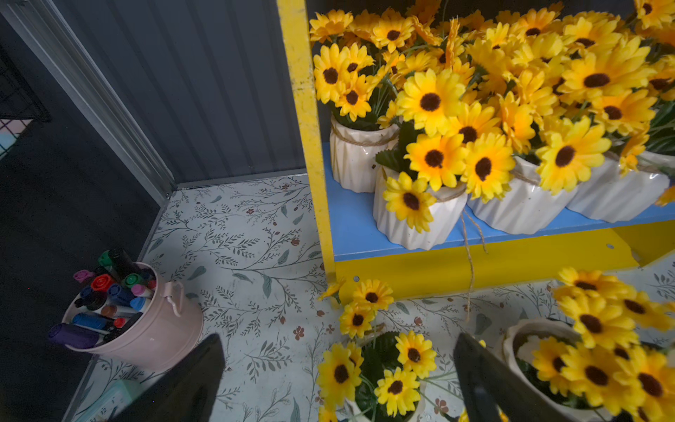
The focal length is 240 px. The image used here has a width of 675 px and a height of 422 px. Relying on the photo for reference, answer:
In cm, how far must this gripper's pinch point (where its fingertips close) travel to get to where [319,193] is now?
11.1

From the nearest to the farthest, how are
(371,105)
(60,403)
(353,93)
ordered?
1. (353,93)
2. (371,105)
3. (60,403)

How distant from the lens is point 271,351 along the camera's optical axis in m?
0.33

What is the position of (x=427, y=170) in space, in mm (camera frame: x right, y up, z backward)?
(58, 24, -151)

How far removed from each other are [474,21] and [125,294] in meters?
0.45

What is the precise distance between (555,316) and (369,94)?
390 mm

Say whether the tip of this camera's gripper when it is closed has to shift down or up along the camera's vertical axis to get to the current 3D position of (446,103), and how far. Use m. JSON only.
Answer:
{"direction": "up", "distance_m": 0.110}

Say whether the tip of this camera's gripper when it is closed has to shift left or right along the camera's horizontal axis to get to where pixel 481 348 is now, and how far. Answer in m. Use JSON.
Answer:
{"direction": "right", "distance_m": 0.049}

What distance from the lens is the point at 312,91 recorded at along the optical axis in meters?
0.13

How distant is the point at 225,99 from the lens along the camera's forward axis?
45.9cm

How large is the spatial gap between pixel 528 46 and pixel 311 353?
0.38 m

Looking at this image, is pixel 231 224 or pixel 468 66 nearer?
pixel 468 66

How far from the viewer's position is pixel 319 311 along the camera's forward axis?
35.6 cm

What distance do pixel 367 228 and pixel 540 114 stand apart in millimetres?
173

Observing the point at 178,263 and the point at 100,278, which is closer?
the point at 100,278

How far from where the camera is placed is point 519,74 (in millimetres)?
167

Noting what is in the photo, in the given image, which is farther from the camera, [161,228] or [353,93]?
[161,228]

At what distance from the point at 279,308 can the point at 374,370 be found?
18.3 centimetres

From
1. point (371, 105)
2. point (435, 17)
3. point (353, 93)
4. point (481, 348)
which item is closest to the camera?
point (481, 348)

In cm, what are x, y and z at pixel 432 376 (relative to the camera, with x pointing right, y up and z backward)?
(12.1, -19.7, -30.0)

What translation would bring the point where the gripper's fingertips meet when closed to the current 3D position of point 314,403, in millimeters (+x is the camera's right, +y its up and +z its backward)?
(-28, -169, -192)

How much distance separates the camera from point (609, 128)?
16.1 centimetres

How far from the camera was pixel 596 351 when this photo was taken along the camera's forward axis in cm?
16.1

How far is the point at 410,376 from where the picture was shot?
200mm

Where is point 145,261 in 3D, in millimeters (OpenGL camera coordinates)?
(-348, -86, -427)

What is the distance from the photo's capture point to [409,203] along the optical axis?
144 millimetres

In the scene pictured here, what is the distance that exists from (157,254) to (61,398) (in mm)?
200
